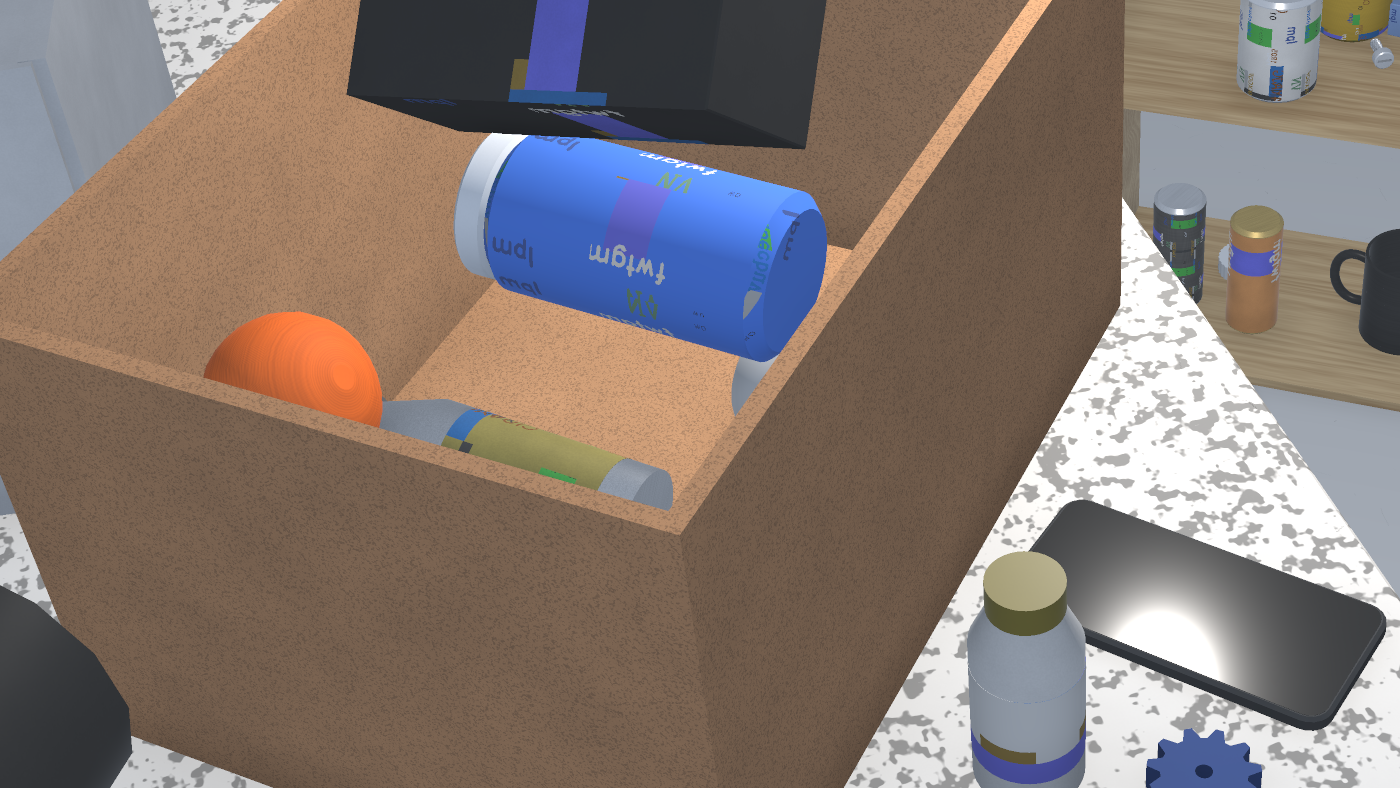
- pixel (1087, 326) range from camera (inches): 43.4
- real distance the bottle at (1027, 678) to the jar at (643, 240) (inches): 9.7
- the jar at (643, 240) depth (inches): 39.2
